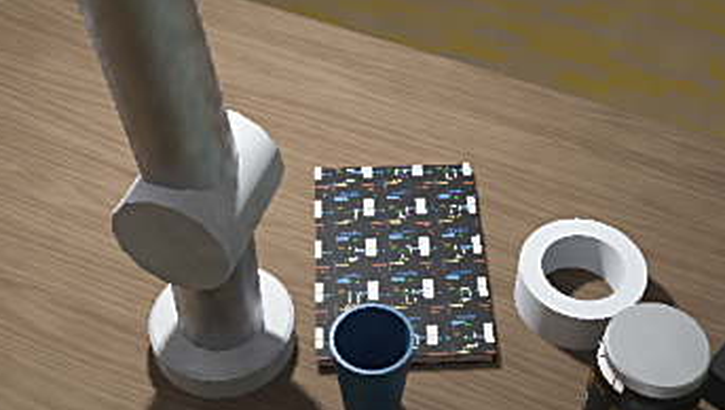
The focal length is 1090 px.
**Question:** So which is further, point (x=366, y=68) or the book at (x=404, y=256)?
**Answer:** point (x=366, y=68)

**Question:** Compute the depth of the cup at (x=373, y=347) in camera coordinates. Measure in mm. Leave out the unit.
**Answer:** 911

**Question:** Compute the depth of point (x=683, y=299) in camera coordinates. Measure in mm. Leave out the unit.
**Answer:** 1009

**Question:** Find the distance between point (x=480, y=269) and the camera. Measure in mm. Leave out the unit.
**Answer:** 1017

**Question:** Which has the larger depth value, point (x=351, y=225) or point (x=537, y=64)?
**Answer:** point (x=537, y=64)

**Question:** Quick one: depth of point (x=455, y=64) (mm)? Leave out the unit.
**Answer:** 1231

